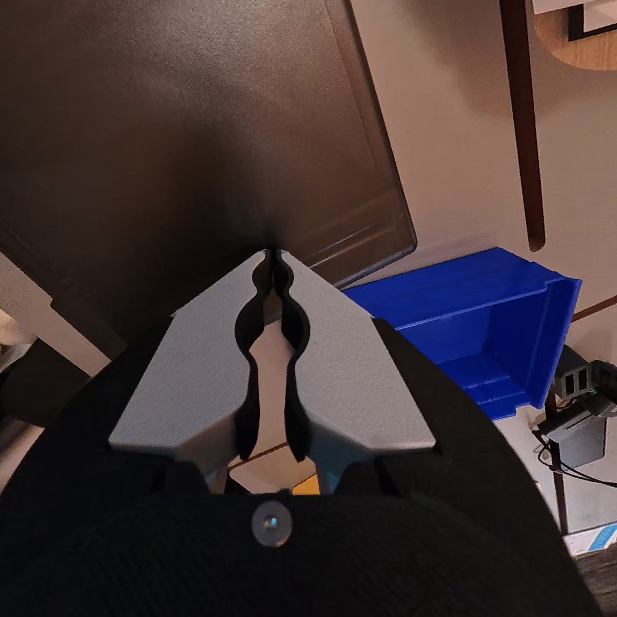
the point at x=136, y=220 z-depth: 13.0 cm
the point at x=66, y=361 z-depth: 45.2 cm
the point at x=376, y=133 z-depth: 13.3 cm
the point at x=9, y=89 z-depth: 9.5 cm
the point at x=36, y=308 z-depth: 36.6 cm
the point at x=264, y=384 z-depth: 52.3 cm
